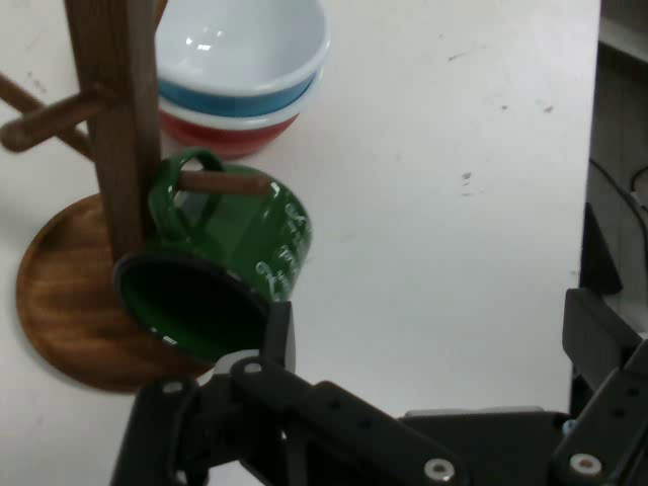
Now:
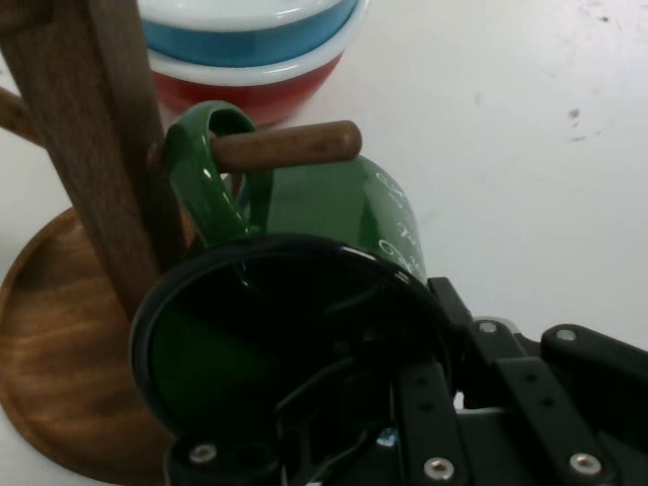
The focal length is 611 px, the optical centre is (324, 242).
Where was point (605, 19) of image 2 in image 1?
[505, 108]
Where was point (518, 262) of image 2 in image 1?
[403, 279]
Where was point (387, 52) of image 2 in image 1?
[336, 110]
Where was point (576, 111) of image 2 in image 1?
[468, 174]
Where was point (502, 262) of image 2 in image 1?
[392, 278]
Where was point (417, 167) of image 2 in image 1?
[343, 201]
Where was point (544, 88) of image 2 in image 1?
[448, 155]
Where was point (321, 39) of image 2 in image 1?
[281, 105]
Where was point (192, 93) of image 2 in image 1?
[185, 127]
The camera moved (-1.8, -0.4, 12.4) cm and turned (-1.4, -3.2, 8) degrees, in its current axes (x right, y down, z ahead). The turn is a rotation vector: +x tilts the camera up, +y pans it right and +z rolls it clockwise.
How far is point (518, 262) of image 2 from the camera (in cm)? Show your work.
In image 1: (403, 279)
Lens distortion: small
With the camera's turn undone = (403, 279) rotated by (1.4, 3.2, -8) degrees = (441, 251)
Shift in x = 441 − 518 = -77 px
Pixels from centre = 441 − 324 = 117 px
Depth = (focal length × move right − pixels from centre × move ahead) / shift = (611 × (-1.8) − 117 × 12.4) / (-77) = (-1099.8 − 1450.8) / (-77) = -2550.6 / (-77) = 33.1 cm
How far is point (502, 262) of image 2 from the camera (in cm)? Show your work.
In image 1: (392, 278)
Lens distortion: small
With the camera's turn undone = (392, 278) rotated by (1.4, 3.2, -8) degrees = (430, 251)
Shift in x = 430 − 502 = -72 px
Pixels from centre = 430 − 324 = 106 px
Depth = (focal length × move right − pixels from centre × move ahead) / shift = (611 × (-1.8) − 106 × 12.4) / (-72) = (-1099.8 − 1314.4) / (-72) = -2414.2 / (-72) = 33.5 cm
